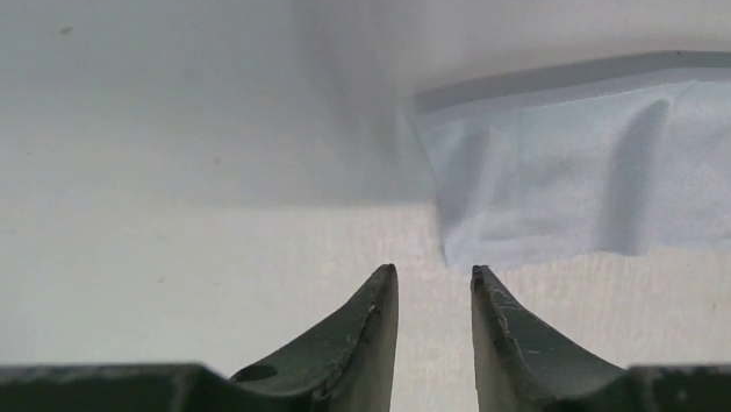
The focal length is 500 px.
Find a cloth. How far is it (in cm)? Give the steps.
Pixel: (625, 164)
Opposite edges: (629, 75), (644, 252)
Size in pixels = sqrt((644 - 629)**2 + (252 - 75)**2) = 178 px
Real size ~ 6.5 cm
Distance from the camera = focal length * real size / size in pixels = 500 * 6.5 / 178 = 18.3 cm
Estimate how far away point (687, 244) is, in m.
0.188
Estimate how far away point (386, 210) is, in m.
0.176
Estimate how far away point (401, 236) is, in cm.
18.1
